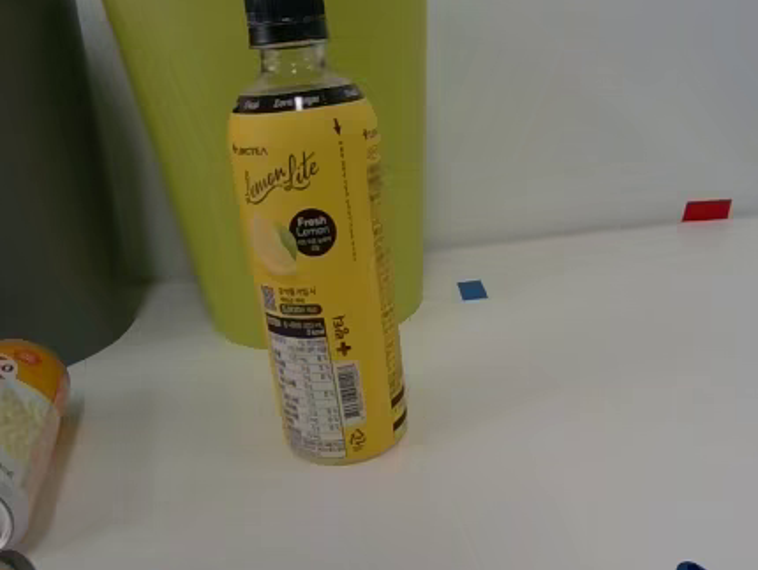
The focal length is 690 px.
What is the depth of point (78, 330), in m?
0.463
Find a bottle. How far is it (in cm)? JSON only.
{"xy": [307, 170], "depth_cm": 26.7}
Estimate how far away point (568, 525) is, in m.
0.291
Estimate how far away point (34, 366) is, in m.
0.359
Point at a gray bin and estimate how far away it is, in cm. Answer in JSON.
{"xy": [60, 256], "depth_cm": 43.7}
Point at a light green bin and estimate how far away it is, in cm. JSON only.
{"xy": [180, 32], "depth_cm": 35.4}
